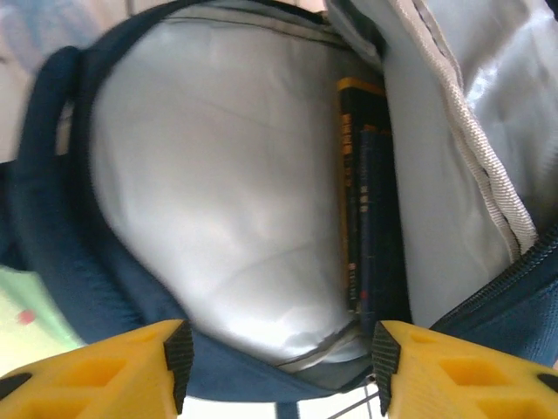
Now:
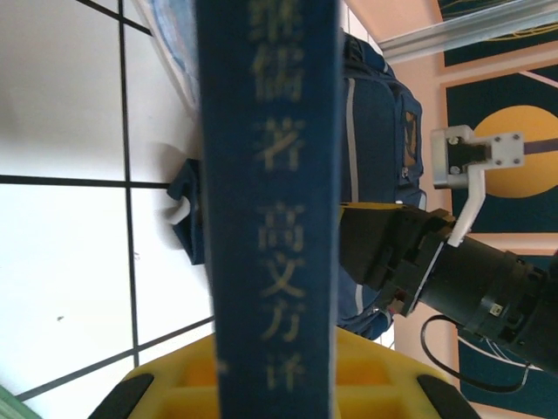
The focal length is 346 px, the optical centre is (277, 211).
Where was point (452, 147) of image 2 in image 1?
moved
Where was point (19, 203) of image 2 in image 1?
out of view
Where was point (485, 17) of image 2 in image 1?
out of view
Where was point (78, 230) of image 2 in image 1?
out of view
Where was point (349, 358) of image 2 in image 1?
on the gripper
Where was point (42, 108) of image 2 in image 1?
out of view
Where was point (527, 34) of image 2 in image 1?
out of view
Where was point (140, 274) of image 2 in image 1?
out of view
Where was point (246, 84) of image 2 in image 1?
moved
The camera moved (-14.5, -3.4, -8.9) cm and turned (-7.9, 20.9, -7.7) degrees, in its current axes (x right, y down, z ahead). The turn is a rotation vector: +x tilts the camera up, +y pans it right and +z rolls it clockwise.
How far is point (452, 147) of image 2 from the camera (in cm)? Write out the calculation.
Same point in image 1: it moved, so can't triangulate
Estimated depth ≈ 22.2 cm
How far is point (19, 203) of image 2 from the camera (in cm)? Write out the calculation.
Same point in image 1: out of view, so can't triangulate
Estimated depth ≈ 15.8 cm
